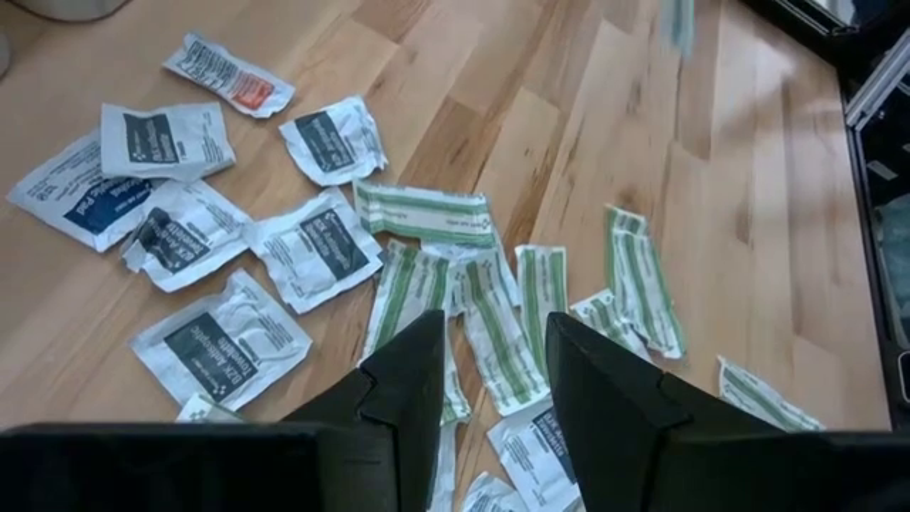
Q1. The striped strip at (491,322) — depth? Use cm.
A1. Roughly 25.2 centimeters.

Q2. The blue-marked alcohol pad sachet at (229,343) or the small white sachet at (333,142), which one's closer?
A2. The blue-marked alcohol pad sachet.

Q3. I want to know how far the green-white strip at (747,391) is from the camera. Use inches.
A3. Roughly 11.8 inches.

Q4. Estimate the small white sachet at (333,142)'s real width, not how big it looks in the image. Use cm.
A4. Roughly 5.3 centimeters.

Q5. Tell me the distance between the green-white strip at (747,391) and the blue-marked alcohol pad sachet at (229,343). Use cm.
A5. Roughly 31.1 centimeters.

